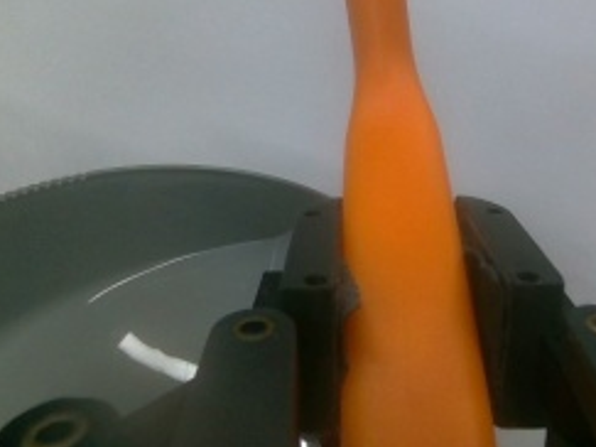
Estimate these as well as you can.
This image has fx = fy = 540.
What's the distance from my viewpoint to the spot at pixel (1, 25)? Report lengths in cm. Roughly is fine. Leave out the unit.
33

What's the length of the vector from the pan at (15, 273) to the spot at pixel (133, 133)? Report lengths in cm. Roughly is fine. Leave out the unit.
9

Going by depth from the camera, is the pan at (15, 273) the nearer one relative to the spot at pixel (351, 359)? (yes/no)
no

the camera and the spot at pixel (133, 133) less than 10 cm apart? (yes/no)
no

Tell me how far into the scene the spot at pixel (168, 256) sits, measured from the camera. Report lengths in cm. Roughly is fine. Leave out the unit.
19

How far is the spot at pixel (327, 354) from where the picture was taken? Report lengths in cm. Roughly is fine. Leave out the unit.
8

